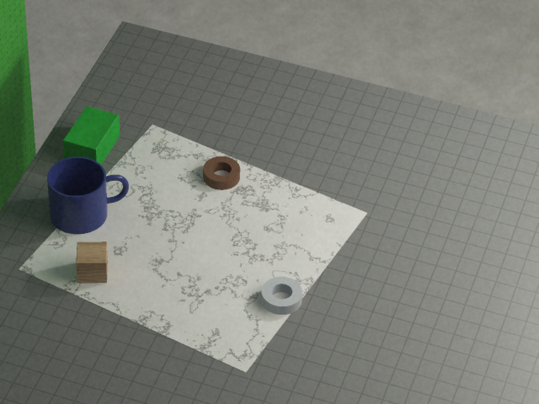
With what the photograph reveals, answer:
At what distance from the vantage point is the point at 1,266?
2956 mm

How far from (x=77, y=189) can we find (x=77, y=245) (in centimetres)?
16.1

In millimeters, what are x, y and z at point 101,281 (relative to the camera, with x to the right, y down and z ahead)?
(-258, 122, 2934)

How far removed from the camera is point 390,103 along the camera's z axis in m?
3.257

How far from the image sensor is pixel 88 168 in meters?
3.028

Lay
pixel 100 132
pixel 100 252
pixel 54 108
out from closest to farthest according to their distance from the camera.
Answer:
pixel 100 252 → pixel 100 132 → pixel 54 108

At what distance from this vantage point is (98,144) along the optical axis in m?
3.090

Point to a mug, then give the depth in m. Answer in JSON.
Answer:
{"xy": [80, 194], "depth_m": 3.068}

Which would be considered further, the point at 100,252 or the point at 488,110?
the point at 488,110

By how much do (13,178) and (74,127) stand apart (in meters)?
0.551

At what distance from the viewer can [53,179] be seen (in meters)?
3.015

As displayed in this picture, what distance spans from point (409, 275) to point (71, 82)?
5.215ft

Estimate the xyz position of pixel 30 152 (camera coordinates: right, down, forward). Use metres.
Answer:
(-0.462, -0.095, 3.693)

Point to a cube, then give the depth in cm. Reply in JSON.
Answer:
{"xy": [92, 262], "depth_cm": 290.5}

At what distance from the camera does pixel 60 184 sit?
3040mm

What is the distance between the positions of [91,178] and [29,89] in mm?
610

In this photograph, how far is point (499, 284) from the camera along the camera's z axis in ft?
9.719

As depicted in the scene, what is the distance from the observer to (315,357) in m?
2.844

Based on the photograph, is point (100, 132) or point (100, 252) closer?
point (100, 252)
